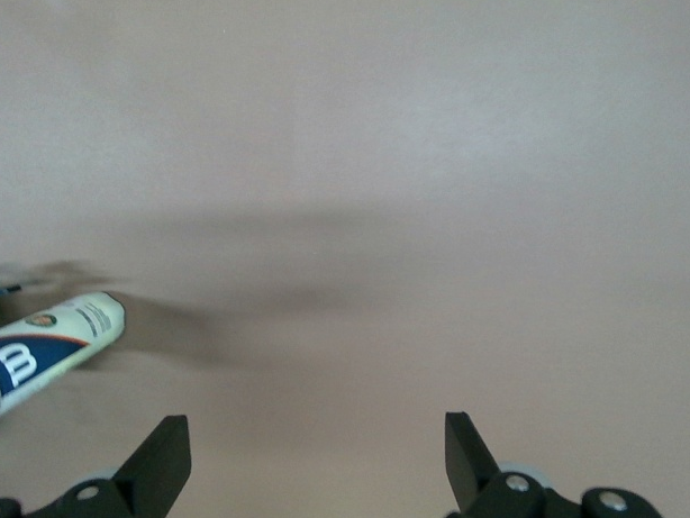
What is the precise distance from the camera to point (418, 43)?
47.6 cm

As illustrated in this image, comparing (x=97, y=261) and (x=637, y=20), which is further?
(x=97, y=261)

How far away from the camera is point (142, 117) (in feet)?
1.719

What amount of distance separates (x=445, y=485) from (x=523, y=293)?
0.290m

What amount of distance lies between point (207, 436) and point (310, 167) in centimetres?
40.3

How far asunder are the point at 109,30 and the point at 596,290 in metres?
0.650

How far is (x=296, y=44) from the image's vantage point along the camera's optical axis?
48.9 cm

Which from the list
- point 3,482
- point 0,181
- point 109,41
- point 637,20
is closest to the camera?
point 637,20

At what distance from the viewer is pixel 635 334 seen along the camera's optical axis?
52.2 centimetres

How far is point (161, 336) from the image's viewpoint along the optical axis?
1.919 ft

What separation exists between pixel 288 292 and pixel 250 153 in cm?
17.7

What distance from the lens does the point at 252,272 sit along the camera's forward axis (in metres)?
0.553

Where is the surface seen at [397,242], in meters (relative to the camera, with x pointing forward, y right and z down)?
(0.527, 0.063, -0.020)

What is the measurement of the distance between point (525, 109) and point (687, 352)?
1.164ft

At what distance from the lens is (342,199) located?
52.3cm

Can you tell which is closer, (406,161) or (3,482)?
(406,161)

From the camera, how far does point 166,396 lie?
0.604m

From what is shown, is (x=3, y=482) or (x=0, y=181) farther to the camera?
(x=3, y=482)

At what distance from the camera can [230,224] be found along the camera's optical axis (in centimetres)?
54.2

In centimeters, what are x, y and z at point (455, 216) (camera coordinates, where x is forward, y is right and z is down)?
(51.3, 13.1, -5.0)

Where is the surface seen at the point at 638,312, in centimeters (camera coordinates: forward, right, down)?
(51.6, 35.3, 6.5)

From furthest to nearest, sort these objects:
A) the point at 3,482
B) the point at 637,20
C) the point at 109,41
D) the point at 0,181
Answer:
1. the point at 3,482
2. the point at 0,181
3. the point at 109,41
4. the point at 637,20

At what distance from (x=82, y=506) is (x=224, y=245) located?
1.529ft
